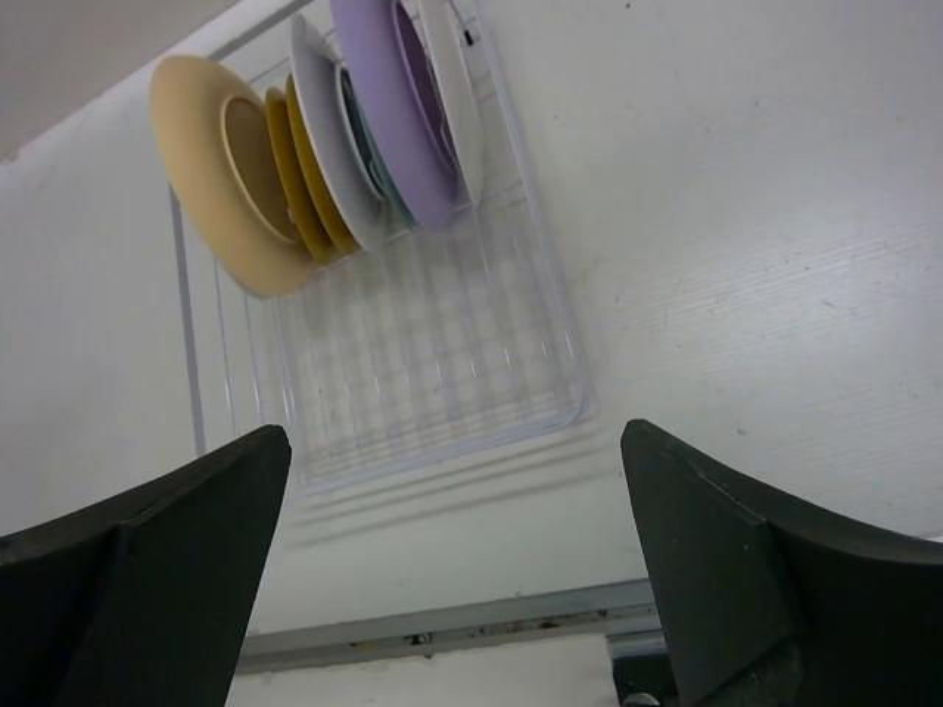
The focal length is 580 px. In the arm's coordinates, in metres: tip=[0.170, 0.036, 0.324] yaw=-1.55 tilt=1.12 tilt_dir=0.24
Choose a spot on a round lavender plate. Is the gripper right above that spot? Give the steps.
Round lavender plate: at (385, 58)
Spot straight below the gripper: (642, 458)
Offset right in the image ≈ -0.108 m
Offset up in the image ≈ 0.238 m
Image right, in the arm's axes = (cos(yaw), sin(yaw)) = (cos(-1.55), sin(-1.55)) = (0.021, -1.000)
Image up, in the arm's axes = (-sin(yaw), cos(yaw)) = (1.000, 0.021)
Move = offset right · image right + offset up · image up = -0.108 · (0.021, -1.000) + 0.238 · (1.000, 0.021) = (0.236, 0.113) m
Goal = tip + move = (0.170, 0.036) + (0.236, 0.113) = (0.406, 0.149) m
Length of the move = √(0.236² + 0.113²) = 0.262 m
Lined up (within 0.02 m)? 0.262 ≥ 0.02, so no
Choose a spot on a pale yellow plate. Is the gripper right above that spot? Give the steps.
Pale yellow plate: at (208, 117)
Spot straight below the gripper: (642, 458)
Offset right in the image ≈ -0.250 m
Offset up in the image ≈ 0.237 m
Image right, in the arm's axes = (cos(yaw), sin(yaw)) = (cos(-1.55), sin(-1.55)) = (0.021, -1.000)
Image up, in the arm's axes = (-sin(yaw), cos(yaw)) = (1.000, 0.021)
Move = offset right · image right + offset up · image up = -0.250 · (0.021, -1.000) + 0.237 · (1.000, 0.021) = (0.232, 0.255) m
Goal = tip + move = (0.170, 0.036) + (0.232, 0.255) = (0.402, 0.291) m
Length of the move = √(0.232² + 0.255²) = 0.345 m
Lined up (within 0.02 m)? 0.345 ≥ 0.02, so no
